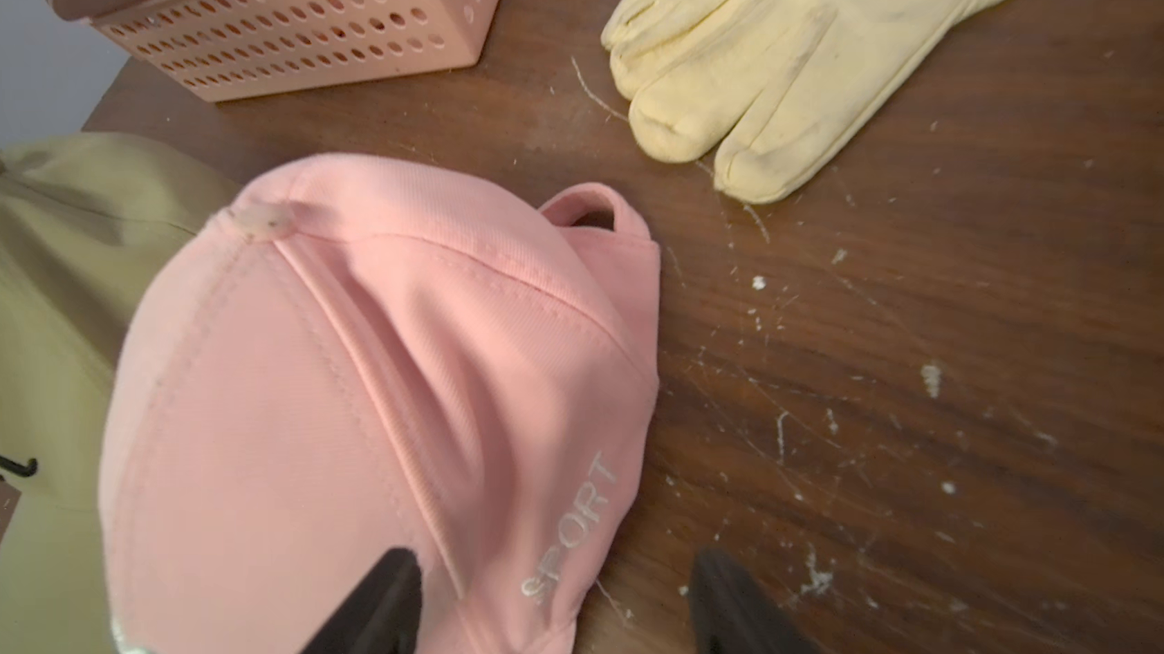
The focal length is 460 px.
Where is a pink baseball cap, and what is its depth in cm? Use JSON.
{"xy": [389, 378], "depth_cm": 10.9}
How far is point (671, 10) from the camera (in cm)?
22.1
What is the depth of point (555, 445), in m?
0.129
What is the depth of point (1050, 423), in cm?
13.1
